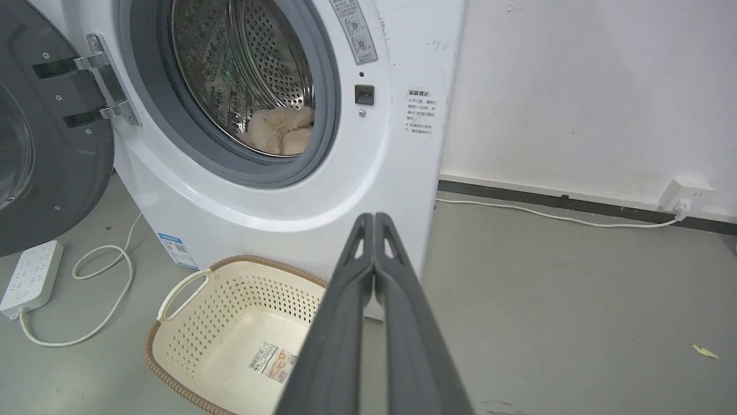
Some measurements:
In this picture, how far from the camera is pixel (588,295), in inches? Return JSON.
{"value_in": 25.7}
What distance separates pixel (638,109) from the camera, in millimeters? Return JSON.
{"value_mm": 669}
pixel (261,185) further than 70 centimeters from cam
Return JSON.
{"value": false}
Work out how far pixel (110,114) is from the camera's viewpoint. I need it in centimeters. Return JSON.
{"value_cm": 43.3}
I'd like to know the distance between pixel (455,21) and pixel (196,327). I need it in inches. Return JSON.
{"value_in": 24.8}
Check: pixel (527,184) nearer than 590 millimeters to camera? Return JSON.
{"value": false}
